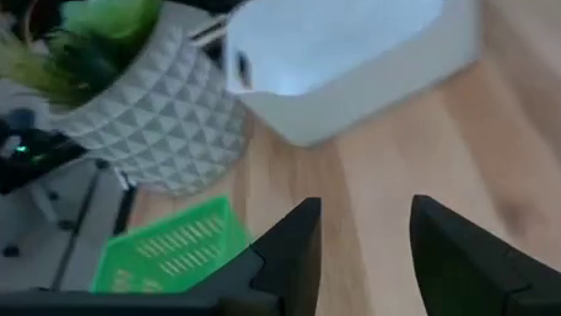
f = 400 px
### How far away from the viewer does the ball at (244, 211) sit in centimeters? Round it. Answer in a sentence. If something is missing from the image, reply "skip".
skip

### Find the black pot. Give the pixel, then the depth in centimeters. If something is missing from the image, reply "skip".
skip

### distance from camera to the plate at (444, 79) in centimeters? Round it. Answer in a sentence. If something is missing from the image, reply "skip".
skip

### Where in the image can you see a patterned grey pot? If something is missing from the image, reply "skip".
(147, 107)

